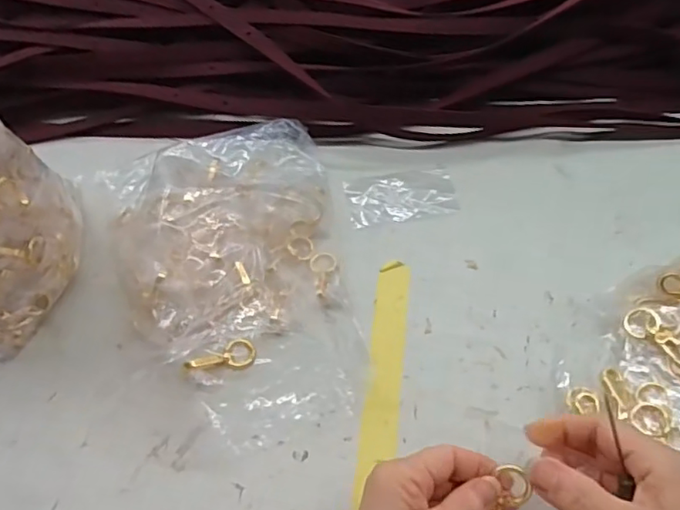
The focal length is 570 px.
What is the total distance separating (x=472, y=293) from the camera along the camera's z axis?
427 mm

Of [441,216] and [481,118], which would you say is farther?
[481,118]

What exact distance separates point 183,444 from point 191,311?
0.297 feet

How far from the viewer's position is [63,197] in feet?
1.427

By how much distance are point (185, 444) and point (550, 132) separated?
39.5 cm

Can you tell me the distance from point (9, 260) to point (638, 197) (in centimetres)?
47.9

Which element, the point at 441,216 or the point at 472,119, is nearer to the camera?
the point at 441,216

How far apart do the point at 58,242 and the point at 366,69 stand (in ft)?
1.029

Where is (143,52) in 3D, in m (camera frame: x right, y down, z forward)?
(-0.190, -0.196, 0.551)

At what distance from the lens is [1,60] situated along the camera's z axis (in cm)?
56.9

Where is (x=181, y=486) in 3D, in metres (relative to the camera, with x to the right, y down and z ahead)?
(-0.101, 0.147, 0.363)

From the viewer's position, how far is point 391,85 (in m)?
0.546

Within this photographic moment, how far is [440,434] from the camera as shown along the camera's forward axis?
0.370m

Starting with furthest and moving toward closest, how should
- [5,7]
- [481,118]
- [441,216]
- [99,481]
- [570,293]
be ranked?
[5,7]
[481,118]
[441,216]
[570,293]
[99,481]

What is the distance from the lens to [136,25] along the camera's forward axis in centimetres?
56.0

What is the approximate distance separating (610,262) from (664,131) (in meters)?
0.160

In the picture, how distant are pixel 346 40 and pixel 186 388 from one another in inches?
13.96

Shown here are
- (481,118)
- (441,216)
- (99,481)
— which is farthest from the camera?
(481,118)

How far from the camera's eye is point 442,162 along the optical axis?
1.652 ft

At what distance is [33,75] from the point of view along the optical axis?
1.846 ft

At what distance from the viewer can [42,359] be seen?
42.2 centimetres

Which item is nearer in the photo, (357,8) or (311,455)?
(311,455)

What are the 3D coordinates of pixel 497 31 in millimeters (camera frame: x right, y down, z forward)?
(150, -213, 545)
